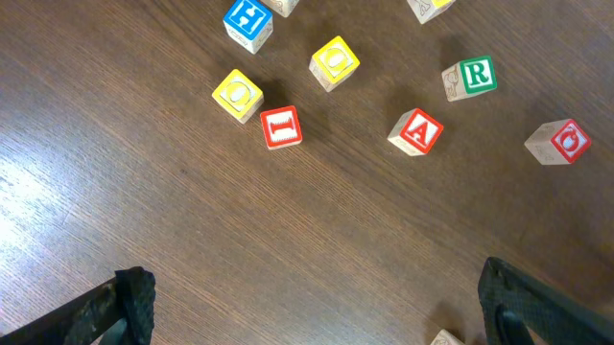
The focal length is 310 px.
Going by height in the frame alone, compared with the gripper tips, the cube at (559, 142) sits higher.
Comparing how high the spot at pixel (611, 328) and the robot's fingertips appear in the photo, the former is lower.
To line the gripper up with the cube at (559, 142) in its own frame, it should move 9 in right and 1 in down.
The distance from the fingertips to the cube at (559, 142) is 12 in.
